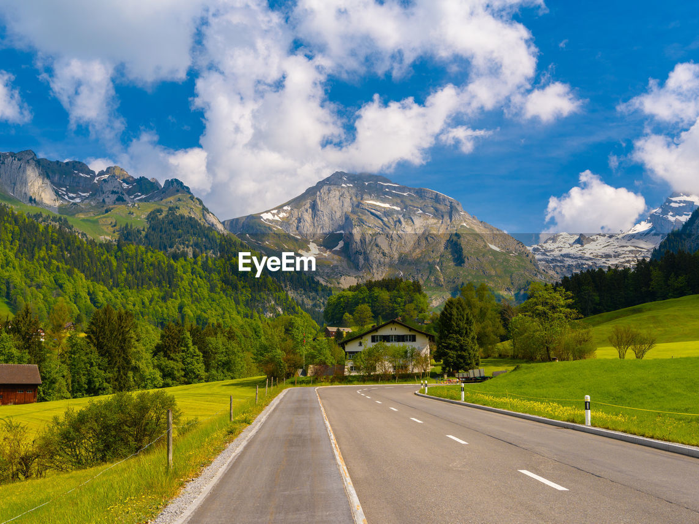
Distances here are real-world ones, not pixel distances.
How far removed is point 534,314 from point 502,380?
3495cm

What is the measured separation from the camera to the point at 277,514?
762 centimetres

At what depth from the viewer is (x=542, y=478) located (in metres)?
9.56

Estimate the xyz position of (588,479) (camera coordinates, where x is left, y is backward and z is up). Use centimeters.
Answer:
(-471, -943, -431)

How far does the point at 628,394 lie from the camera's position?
32.2 meters

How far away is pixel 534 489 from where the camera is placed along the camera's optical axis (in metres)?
8.68

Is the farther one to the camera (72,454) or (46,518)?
(72,454)

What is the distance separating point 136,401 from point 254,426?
8435 millimetres

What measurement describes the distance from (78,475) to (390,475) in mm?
15510

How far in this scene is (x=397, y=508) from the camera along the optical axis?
306 inches

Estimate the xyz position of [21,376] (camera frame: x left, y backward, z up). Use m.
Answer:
(54.58, -76.91, -19.08)

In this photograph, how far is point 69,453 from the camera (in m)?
24.9

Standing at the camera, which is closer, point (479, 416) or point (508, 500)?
point (508, 500)

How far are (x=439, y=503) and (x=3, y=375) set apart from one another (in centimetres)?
8817

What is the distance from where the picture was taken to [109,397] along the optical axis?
29.2 meters

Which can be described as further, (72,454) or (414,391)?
(414,391)

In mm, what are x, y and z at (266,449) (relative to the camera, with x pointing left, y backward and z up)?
(2673, -14993, -6005)

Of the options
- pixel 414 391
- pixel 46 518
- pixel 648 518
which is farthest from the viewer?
pixel 414 391

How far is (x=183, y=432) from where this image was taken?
82.6 feet

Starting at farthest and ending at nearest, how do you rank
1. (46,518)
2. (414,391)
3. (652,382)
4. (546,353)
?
(546,353)
(414,391)
(652,382)
(46,518)

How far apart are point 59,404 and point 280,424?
182ft

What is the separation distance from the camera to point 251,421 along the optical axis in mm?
24215

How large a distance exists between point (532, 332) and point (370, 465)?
68654mm
